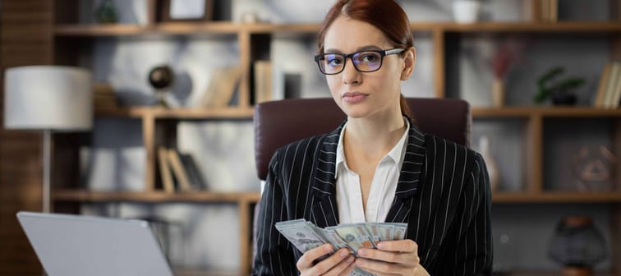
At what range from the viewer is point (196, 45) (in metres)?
3.91

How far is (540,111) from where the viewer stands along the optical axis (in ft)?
11.6

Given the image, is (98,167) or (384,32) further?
(98,167)

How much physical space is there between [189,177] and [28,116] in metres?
0.83

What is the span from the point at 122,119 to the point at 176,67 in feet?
1.31

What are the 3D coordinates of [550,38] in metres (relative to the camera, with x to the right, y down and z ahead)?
(1.21, -0.50, 3.79)

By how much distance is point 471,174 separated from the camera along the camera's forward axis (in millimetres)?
1617

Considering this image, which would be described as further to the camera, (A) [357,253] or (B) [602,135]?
(B) [602,135]

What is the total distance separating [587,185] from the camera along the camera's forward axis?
3.72 meters

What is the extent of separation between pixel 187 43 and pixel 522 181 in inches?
73.0

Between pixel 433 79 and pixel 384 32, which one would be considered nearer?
pixel 384 32

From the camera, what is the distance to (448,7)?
3.83 metres

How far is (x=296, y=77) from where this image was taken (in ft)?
12.6

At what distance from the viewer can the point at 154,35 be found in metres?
3.77

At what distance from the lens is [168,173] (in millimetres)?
3697

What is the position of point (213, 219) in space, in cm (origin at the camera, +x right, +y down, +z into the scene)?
(-50, 43, 391)

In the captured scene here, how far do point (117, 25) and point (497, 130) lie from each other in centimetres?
198

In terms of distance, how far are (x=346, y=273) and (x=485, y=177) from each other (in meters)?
0.43

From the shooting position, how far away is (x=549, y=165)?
3.82 meters

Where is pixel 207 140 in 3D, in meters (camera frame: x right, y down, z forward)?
(-0.54, 0.01, 3.91)

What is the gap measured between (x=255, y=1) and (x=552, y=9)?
1.48 metres
